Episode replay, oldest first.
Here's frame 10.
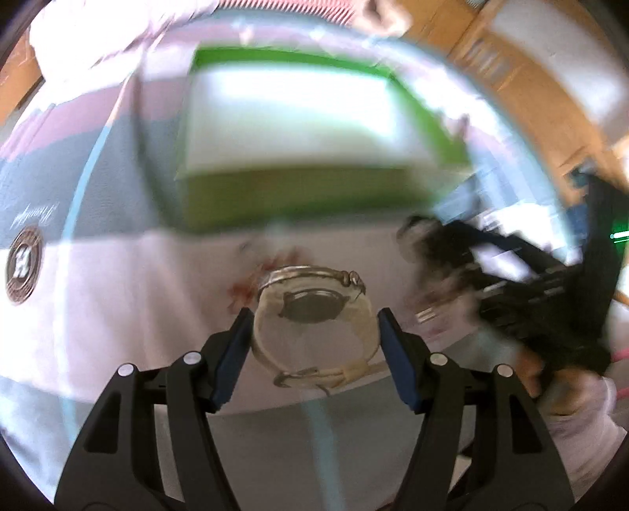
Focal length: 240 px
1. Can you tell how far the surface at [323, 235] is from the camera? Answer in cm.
20.7
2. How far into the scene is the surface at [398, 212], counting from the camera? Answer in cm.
24.8
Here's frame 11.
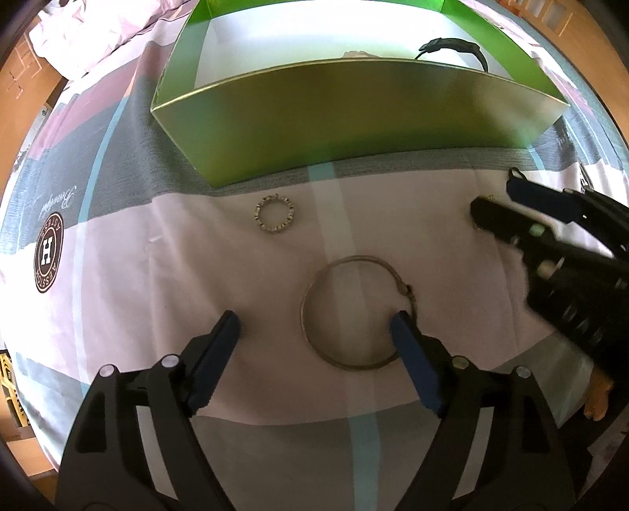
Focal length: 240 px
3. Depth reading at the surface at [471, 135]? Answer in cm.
12.6
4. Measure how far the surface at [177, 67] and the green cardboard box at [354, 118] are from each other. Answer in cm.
9.8
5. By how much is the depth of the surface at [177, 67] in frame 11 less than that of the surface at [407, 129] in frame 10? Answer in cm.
20.9
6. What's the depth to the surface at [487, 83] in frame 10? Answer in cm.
92.9
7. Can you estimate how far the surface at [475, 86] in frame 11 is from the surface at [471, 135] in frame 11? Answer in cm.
5.3
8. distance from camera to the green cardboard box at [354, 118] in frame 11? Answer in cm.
10.2
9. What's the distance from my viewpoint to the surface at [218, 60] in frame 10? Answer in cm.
19.6
